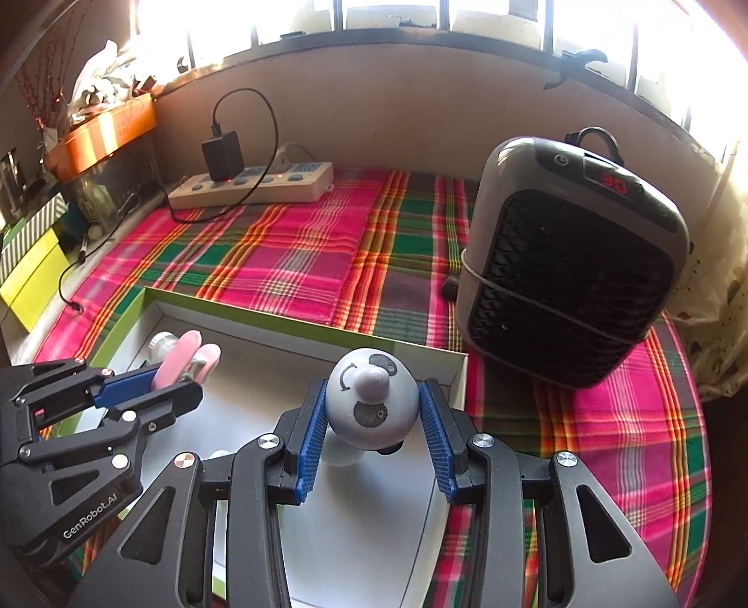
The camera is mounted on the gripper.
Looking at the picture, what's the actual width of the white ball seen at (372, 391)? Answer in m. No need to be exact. 0.04m
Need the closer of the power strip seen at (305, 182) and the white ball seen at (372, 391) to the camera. the white ball
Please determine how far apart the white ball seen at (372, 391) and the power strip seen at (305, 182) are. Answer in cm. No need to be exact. 28cm
